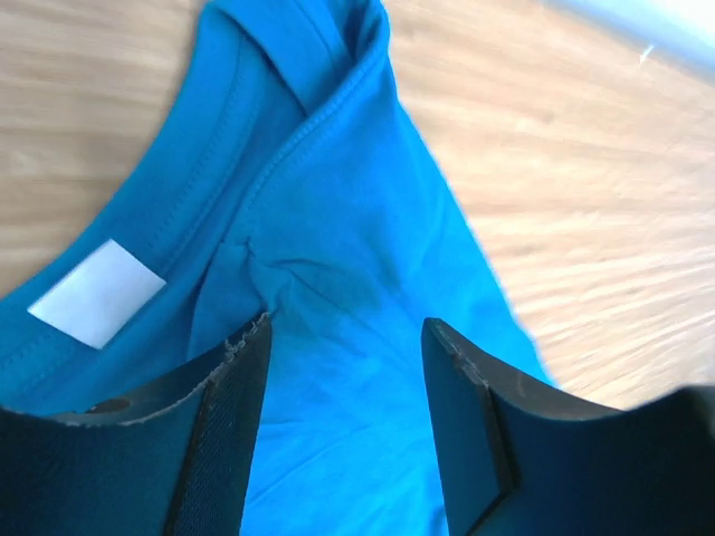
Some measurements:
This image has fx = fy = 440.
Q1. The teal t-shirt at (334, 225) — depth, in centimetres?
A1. About 15.5 centimetres

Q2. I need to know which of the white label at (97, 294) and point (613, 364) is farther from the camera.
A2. Point (613, 364)

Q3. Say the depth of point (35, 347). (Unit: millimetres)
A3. About 114 millimetres

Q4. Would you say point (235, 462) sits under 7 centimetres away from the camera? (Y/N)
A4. N

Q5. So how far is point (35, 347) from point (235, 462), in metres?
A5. About 0.062 metres

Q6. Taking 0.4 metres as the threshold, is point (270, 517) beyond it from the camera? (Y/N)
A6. N

